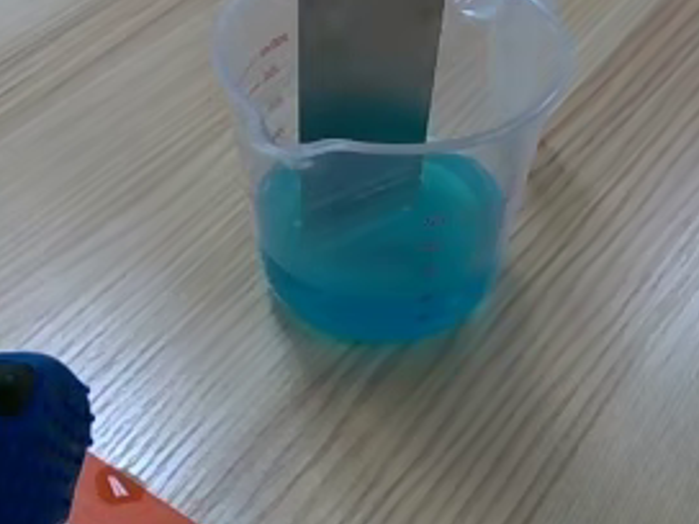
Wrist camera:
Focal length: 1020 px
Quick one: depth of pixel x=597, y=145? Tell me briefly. About 37.5 cm from the camera.
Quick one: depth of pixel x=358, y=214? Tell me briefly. About 26.3 cm from the camera.
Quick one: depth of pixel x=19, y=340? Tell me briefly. About 30.7 cm from the camera.
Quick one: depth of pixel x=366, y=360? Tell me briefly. About 30.2 cm from the camera.
